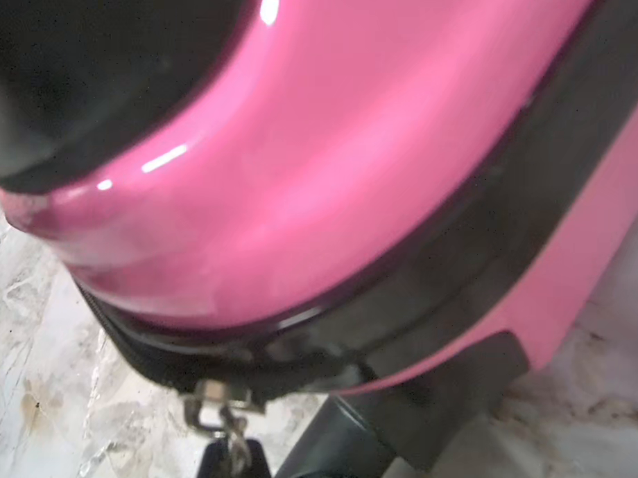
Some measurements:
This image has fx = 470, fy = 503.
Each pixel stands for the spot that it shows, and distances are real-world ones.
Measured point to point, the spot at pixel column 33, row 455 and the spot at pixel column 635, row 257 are 31.8 centimeters apart.
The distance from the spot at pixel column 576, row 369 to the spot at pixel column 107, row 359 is 23.8 centimeters.
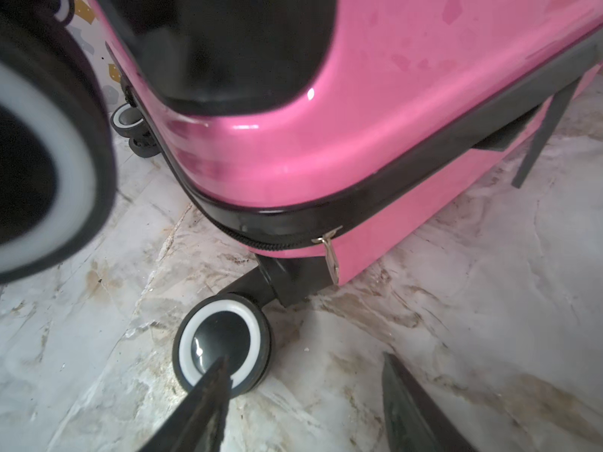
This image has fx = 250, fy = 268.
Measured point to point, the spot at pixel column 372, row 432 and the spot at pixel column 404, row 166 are 14.7 centimeters apart.
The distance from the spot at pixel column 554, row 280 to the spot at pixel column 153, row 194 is 39.5 centimeters.
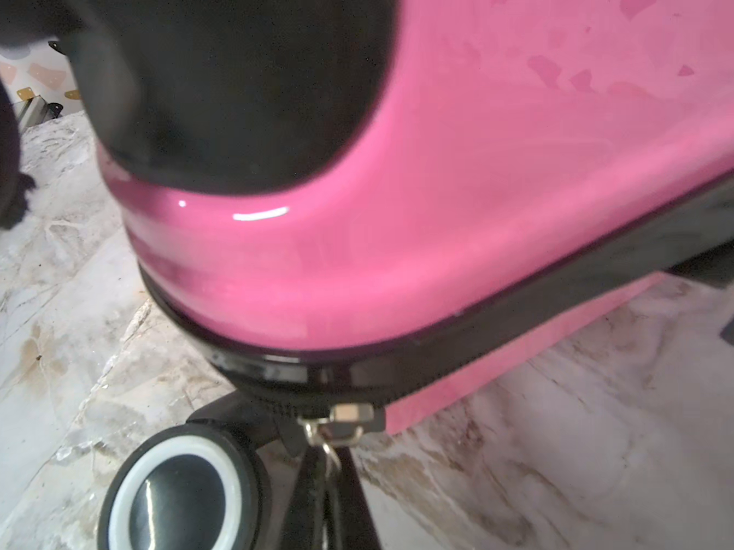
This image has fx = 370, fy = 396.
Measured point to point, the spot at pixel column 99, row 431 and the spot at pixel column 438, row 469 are 18.2 centimeters apart.
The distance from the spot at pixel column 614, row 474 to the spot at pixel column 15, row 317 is 37.4 centimeters.
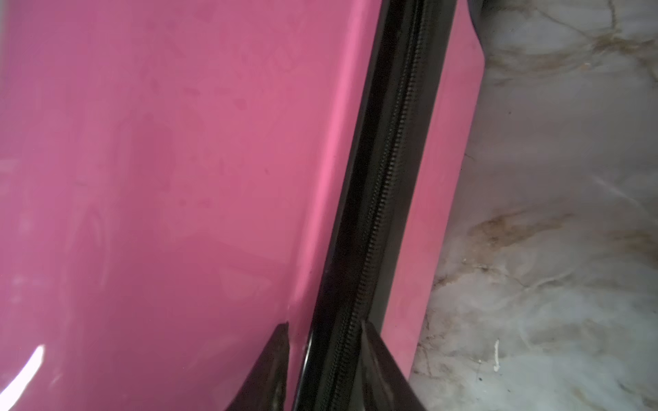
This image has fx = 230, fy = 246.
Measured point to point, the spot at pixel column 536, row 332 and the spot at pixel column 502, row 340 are 1.9 centimeters apart.
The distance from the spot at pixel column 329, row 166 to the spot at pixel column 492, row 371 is 16.9 centimeters.
